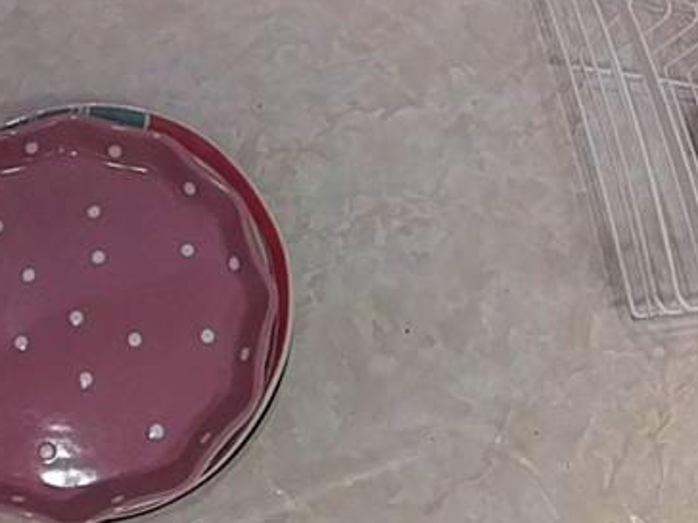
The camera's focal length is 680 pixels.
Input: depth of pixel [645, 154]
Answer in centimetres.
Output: 49.7 cm.
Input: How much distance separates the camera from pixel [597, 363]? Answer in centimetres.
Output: 42.2 cm.
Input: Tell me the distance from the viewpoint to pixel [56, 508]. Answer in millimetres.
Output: 259 mm.
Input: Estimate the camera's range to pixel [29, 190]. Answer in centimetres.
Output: 31.4 cm.
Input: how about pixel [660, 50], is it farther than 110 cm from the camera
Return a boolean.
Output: False
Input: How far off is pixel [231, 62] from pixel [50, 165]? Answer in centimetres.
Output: 15.1 cm.
